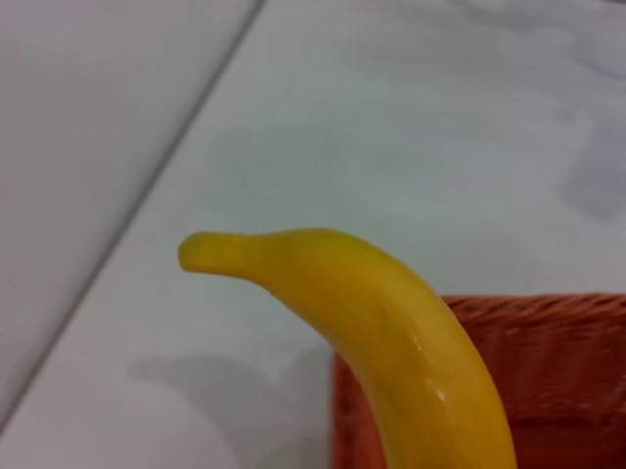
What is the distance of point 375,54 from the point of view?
55.8cm

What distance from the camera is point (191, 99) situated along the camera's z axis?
535mm

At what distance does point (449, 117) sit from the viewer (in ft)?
1.680

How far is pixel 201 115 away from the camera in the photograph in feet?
1.742

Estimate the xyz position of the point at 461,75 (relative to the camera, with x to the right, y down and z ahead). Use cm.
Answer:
(13.8, -14.5, 53.7)

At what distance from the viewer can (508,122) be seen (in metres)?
0.506

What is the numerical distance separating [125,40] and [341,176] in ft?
0.642

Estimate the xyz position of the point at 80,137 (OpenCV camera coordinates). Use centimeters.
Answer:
(-16.5, -7.3, 43.8)

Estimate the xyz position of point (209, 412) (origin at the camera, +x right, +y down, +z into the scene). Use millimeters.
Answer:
(-64, 116, 395)

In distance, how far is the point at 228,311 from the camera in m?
0.433

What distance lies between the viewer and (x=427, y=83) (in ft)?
1.752

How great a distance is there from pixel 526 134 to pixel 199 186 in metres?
0.275

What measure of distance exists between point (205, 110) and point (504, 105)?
26.0cm

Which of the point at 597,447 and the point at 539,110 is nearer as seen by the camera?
the point at 597,447

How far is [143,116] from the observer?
0.494 meters

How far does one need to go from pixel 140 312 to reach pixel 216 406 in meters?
0.093

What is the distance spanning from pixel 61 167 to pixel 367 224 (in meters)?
0.228

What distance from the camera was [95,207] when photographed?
18.39 inches

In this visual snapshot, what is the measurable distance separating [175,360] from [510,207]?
0.275m
